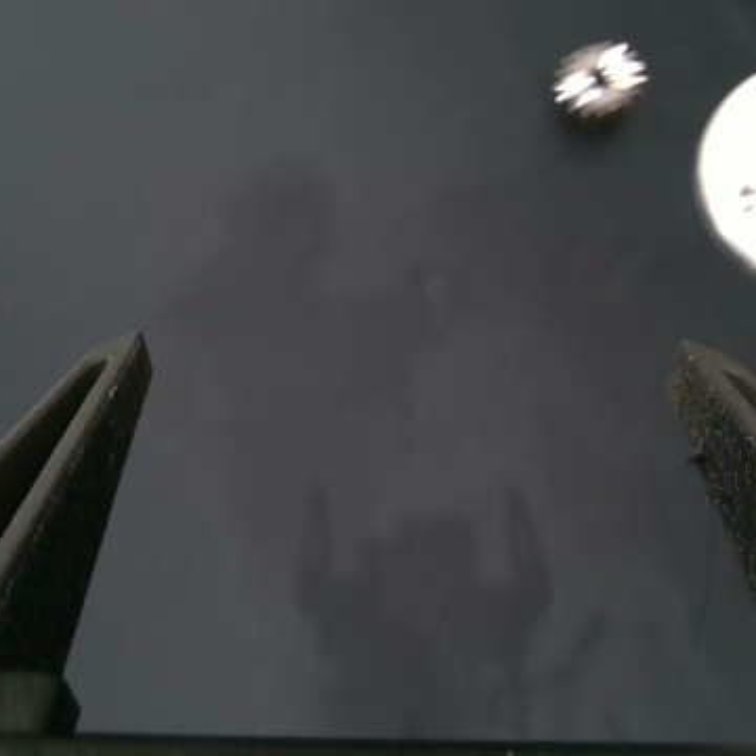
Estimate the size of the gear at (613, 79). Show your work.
True size ≈ 4.7 cm
Endpoints: (557, 79), (645, 79)
Size in the image = 645 − 557 = 88 px
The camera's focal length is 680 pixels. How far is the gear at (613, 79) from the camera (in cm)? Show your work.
Distance from the camera = focal length × true size / size in the image = 680 × 4.7 / 88 = 36.3 cm
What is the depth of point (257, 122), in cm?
41.0
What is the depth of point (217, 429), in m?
0.384
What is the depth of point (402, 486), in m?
0.373
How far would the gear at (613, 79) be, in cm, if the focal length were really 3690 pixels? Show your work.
Distance from the camera = focal length × true size / size in the image = 3690 × 4.7 / 88 = 197.1 cm
